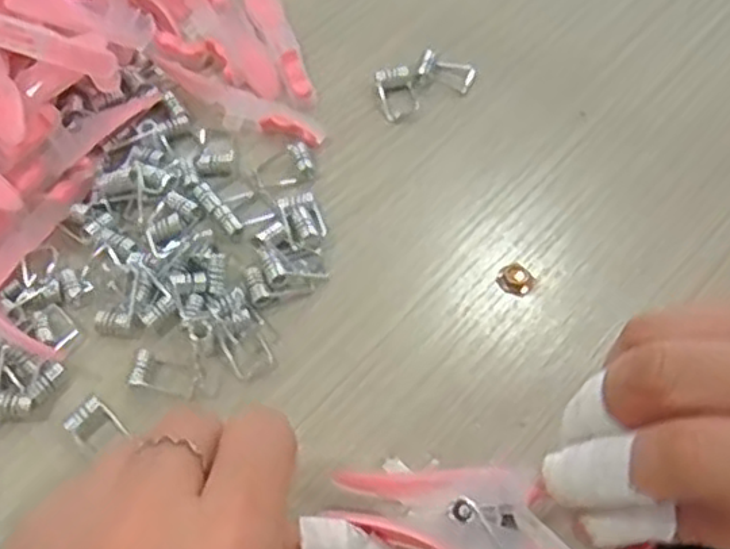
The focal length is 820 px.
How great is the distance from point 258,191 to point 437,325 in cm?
8.5

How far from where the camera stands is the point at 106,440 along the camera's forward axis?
258 millimetres

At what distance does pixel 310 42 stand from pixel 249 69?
0.029 metres

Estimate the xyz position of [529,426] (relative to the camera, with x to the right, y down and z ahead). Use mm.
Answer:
(51, 48, 262)

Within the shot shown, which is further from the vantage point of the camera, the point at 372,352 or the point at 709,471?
the point at 372,352

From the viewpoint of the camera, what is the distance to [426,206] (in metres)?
0.306

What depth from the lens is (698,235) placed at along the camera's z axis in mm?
295

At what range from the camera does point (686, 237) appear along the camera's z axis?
0.294 meters

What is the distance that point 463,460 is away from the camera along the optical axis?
256mm

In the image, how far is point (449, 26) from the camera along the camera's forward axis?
350 millimetres

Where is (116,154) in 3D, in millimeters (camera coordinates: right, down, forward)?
(-96, -46, 311)

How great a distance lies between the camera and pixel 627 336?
0.216m

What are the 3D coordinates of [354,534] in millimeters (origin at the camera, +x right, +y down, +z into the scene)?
(-3, 70, 219)

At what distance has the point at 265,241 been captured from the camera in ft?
0.932

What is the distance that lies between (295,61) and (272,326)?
0.118 metres

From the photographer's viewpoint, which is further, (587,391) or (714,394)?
(587,391)

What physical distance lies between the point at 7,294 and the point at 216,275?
7.5 centimetres

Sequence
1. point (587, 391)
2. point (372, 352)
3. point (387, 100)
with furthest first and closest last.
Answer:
point (387, 100), point (372, 352), point (587, 391)

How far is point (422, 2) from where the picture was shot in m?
0.358

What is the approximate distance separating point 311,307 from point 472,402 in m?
0.063

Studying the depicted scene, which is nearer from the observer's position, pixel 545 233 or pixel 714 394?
pixel 714 394

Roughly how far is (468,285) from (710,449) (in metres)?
0.115

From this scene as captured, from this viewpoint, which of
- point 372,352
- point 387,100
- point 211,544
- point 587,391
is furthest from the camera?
point 387,100
